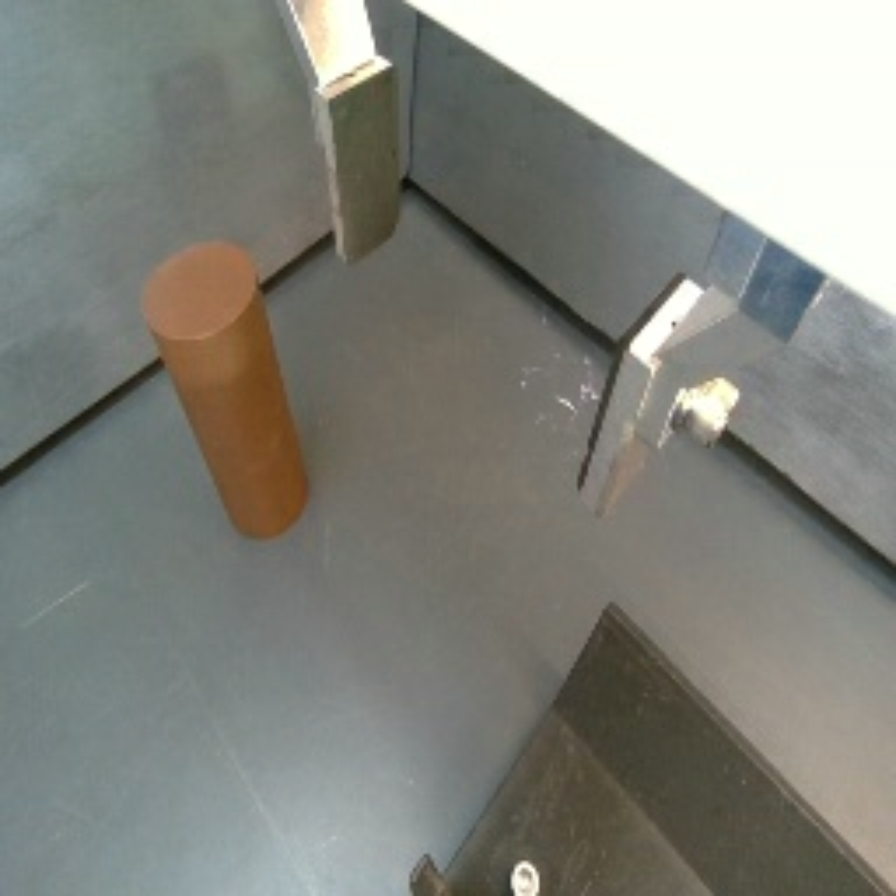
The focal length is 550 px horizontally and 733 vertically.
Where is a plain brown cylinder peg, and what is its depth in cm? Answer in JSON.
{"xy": [204, 309], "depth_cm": 19.2}
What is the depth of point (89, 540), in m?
0.26
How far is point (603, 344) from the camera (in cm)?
32.4
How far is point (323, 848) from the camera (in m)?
0.20
